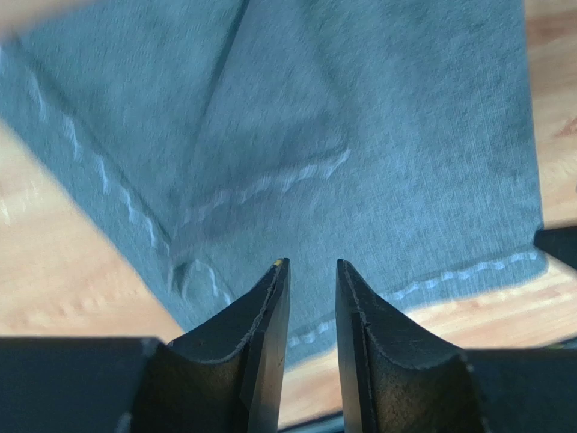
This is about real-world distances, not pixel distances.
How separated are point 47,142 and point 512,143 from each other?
0.874ft

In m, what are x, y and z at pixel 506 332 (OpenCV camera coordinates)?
(0.188, 0.100, 0.321)

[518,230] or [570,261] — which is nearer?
[570,261]

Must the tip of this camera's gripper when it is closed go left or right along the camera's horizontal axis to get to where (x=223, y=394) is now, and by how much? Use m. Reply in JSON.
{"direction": "left", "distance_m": 0.018}

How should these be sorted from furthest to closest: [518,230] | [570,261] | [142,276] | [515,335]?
[515,335] > [518,230] > [142,276] > [570,261]

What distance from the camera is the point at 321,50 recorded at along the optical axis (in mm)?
199

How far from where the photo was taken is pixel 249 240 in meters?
0.243

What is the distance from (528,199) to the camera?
0.261 meters

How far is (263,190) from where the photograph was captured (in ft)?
0.752

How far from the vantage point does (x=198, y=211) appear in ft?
0.753

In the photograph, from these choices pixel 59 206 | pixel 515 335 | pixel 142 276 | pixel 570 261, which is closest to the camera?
pixel 570 261

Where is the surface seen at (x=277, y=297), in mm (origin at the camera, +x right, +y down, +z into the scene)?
(-3, 22, 104)

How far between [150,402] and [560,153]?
29.6 centimetres

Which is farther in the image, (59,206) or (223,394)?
(59,206)

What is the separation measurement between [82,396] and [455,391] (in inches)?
1.22

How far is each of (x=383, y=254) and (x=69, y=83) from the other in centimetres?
20.4

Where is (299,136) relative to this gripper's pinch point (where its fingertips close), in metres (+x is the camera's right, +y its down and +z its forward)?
(-0.003, -0.065, 0.069)

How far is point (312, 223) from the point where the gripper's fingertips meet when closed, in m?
0.097

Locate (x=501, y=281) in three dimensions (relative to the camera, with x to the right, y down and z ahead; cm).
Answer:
(16.7, 5.1, 29.3)

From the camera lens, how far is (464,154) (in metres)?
0.238

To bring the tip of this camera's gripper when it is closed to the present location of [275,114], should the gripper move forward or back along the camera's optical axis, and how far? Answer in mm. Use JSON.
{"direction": "forward", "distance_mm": 62}

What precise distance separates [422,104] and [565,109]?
0.328 ft

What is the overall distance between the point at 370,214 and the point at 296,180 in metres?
0.055

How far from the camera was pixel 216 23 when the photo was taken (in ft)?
0.616

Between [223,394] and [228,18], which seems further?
[228,18]

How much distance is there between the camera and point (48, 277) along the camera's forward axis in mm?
234

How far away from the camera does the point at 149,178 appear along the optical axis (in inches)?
8.52
